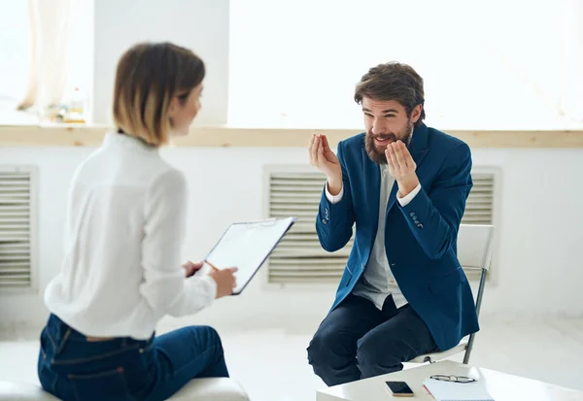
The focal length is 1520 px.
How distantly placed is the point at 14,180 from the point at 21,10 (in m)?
0.78

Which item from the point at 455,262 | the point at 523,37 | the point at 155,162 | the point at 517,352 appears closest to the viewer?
the point at 155,162

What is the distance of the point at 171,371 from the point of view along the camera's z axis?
2.99 meters

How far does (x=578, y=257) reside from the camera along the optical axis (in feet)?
23.7

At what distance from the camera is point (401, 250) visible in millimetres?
4188

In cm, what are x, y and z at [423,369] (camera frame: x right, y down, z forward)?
(32, 42, 373)

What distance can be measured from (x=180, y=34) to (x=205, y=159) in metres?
0.56

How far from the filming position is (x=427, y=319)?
4084 mm

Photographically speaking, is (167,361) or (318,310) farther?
(318,310)

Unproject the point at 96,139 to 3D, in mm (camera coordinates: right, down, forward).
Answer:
(-819, -257, 6376)

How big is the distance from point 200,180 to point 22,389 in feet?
12.5

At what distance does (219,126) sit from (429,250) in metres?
2.68

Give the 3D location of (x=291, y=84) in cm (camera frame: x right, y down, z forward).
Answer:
(0, -54, 709)

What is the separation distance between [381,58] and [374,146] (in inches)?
116

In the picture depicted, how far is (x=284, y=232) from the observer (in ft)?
10.6

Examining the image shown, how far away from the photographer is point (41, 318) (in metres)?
6.60

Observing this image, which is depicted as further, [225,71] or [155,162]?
[225,71]

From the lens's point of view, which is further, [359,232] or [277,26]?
[277,26]

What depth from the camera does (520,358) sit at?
6.13 metres

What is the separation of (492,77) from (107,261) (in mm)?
4858

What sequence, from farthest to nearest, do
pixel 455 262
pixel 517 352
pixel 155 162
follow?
pixel 517 352
pixel 455 262
pixel 155 162

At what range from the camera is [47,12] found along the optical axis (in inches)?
255

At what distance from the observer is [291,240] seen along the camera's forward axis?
6865 millimetres
